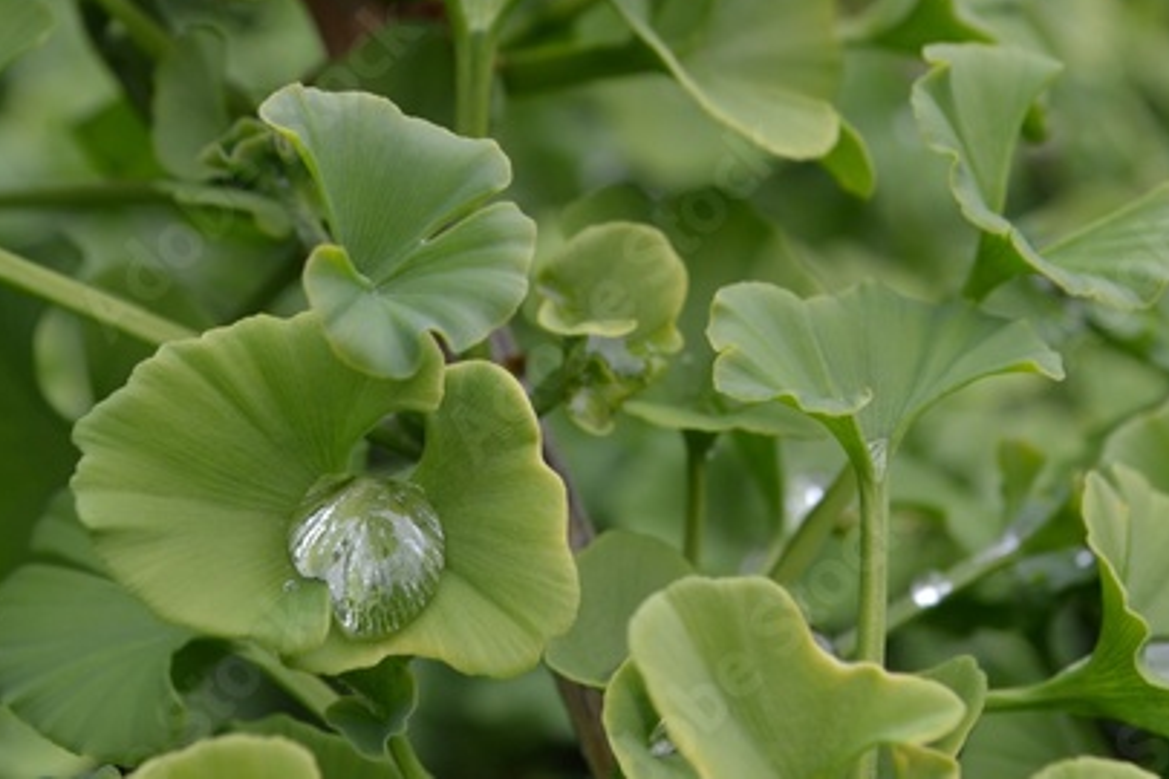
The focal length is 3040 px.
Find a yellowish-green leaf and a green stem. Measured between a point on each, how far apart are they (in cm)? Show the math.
Yellowish-green leaf: at (402, 229), depth ≈ 26.9 cm
Green stem: at (76, 295), depth ≈ 29.1 cm
Difference in the image plane ≈ 3.3 cm
Depth difference = 29.1 − 26.9 = 2.2 cm
Straight-line distance = √(difference in the image plane² + depth difference²) = √(3.3² + 2.2²) = 4.0 cm
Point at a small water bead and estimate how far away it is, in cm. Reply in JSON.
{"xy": [370, 549], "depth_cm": 26.4}
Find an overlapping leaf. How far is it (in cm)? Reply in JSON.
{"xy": [264, 465], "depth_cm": 26.8}
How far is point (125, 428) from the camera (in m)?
0.26
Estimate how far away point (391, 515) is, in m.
0.27
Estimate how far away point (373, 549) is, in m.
0.27
